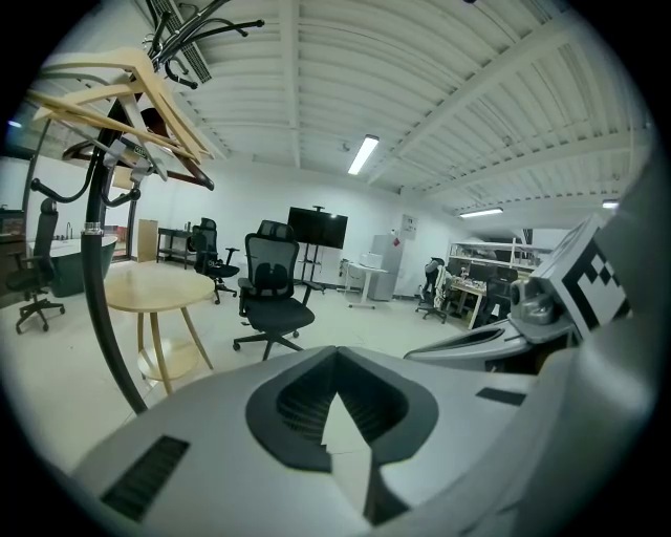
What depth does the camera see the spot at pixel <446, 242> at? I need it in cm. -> 564
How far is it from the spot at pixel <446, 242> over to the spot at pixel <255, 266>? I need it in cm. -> 663
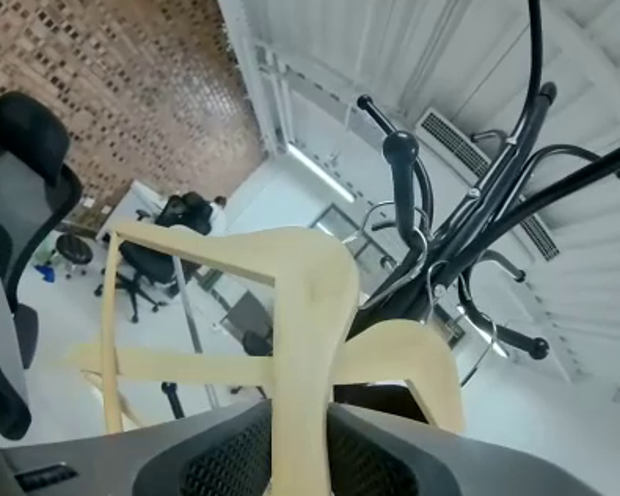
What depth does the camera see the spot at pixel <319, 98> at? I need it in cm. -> 370
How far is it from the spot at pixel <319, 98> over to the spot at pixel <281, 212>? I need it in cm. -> 343
